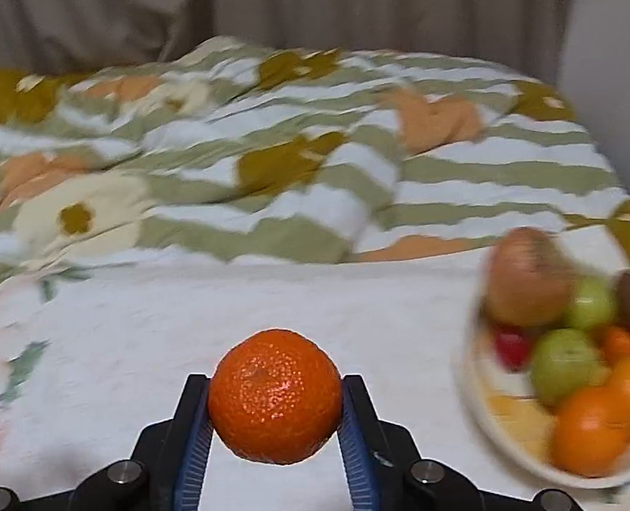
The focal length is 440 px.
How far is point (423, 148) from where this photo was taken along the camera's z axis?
0.827m

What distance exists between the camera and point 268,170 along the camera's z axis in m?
0.742

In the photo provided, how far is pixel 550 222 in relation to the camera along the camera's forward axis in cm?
60.1

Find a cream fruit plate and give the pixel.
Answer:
[499, 421]

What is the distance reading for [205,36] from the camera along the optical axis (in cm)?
123.9

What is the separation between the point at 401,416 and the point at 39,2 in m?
1.453

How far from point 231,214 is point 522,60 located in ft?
3.943

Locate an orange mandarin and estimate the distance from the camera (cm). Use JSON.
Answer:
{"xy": [275, 397], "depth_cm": 10.0}

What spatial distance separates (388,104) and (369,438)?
2.823 feet

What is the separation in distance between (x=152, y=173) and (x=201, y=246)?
0.228 m

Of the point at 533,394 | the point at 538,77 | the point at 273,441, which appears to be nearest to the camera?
the point at 273,441

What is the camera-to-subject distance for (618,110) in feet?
2.902

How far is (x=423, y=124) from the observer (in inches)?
32.99

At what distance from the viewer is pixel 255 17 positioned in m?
1.224

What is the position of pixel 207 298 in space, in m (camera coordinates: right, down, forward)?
(-0.091, 0.037, 0.363)

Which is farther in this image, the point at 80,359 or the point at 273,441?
the point at 80,359

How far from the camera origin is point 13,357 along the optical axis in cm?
32.0

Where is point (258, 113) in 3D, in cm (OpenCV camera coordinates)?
(-11.9, -31.5, 92.3)

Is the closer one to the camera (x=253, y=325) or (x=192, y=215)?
(x=253, y=325)
